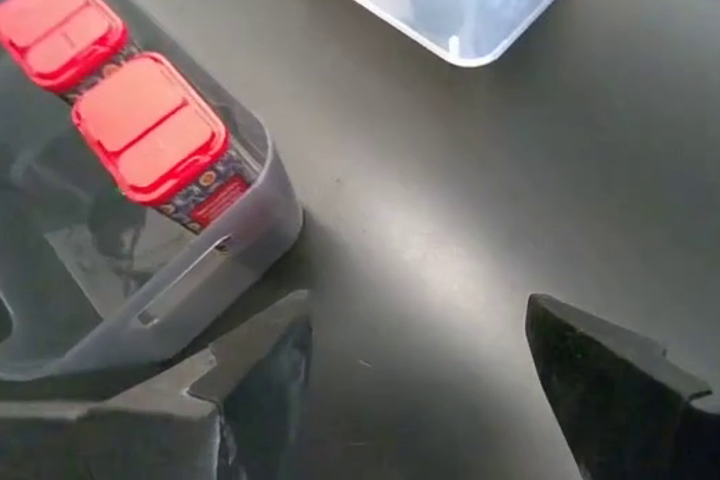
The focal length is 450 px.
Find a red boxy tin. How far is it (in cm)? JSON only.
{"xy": [155, 133], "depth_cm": 18.3}
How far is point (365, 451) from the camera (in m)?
0.218
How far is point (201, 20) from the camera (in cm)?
32.2
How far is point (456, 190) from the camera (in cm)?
25.6
